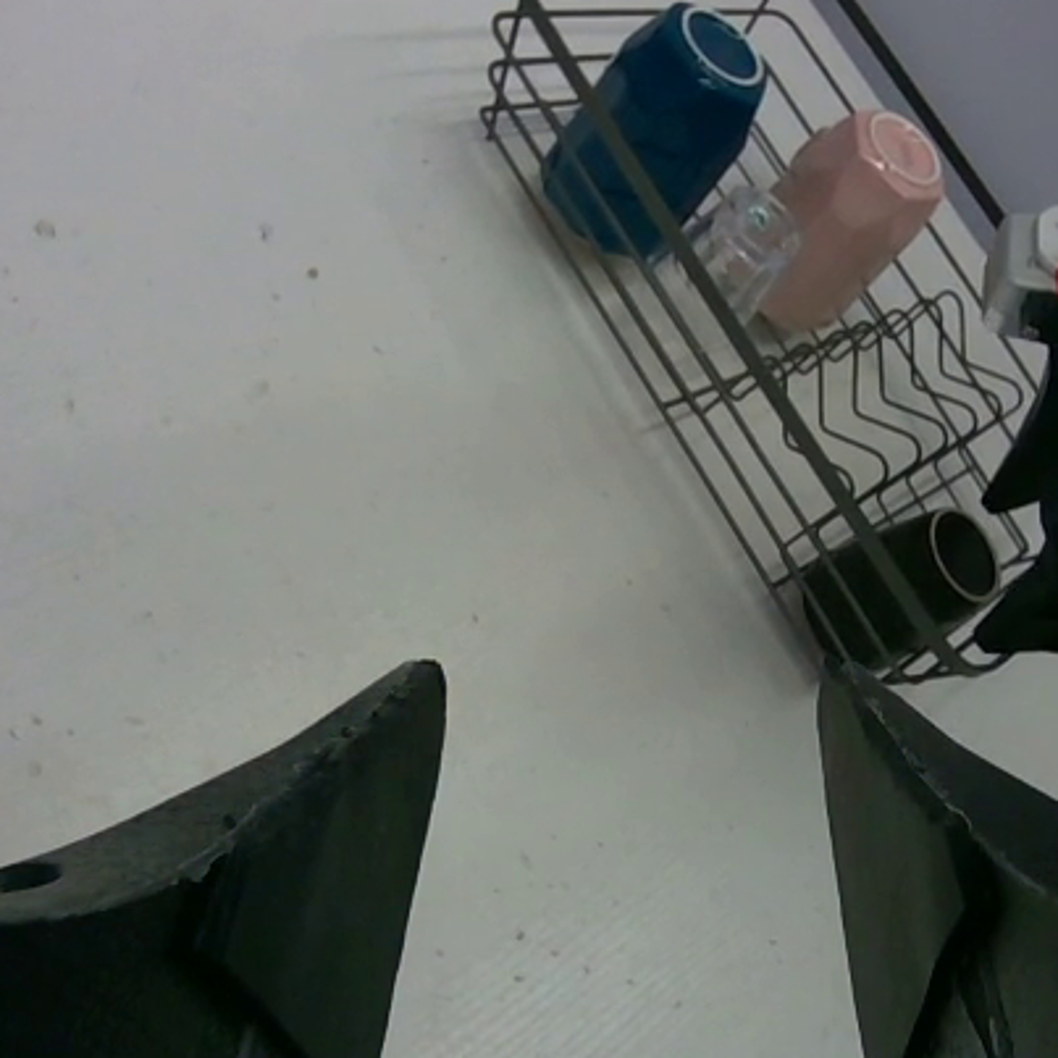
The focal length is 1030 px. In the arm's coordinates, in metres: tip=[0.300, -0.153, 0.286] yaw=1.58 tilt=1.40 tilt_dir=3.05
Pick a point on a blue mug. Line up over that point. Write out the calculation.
Blue mug: at (681, 87)
Spot straight below the gripper: (258, 975)
Error right in the picture ~ 0.090 m
Error up in the picture ~ 0.374 m
Picture right, in the arm's axes = (cos(yaw), sin(yaw)) = (cos(1.58), sin(1.58)) = (-0.009, 1.000)
Picture up, in the arm's axes = (-sin(yaw), cos(yaw)) = (-1.000, -0.009)
Move = error right * picture right + error up * picture up = 0.090 * (-0.009, 1.000) + 0.374 * (-1.000, -0.009) = (-0.375, 0.087) m
Target = tip + move = (0.300, -0.153) + (-0.375, 0.087) = (-0.075, -0.066) m
Length of the move = sqrt((-0.375)**2 + 0.087**2) = 0.385 m
Lined up already (within 0.02 m)? 0.385 >= 0.02, so no
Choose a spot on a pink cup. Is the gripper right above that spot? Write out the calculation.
Pink cup: at (862, 187)
Spot straight below the gripper: (258, 975)
Error right in the picture ~ 0.200 m
Error up in the picture ~ 0.374 m
Picture right, in the arm's axes = (cos(yaw), sin(yaw)) = (cos(1.58), sin(1.58)) = (-0.009, 1.000)
Picture up, in the arm's axes = (-sin(yaw), cos(yaw)) = (-1.000, -0.009)
Move = error right * picture right + error up * picture up = 0.200 * (-0.009, 1.000) + 0.374 * (-1.000, -0.009) = (-0.376, 0.197) m
Target = tip + move = (0.300, -0.153) + (-0.376, 0.197) = (-0.076, 0.044) m
Length of the move = sqrt((-0.376)**2 + 0.197**2) = 0.424 m
Lined up (within 0.02 m)? 0.424 >= 0.02, so no
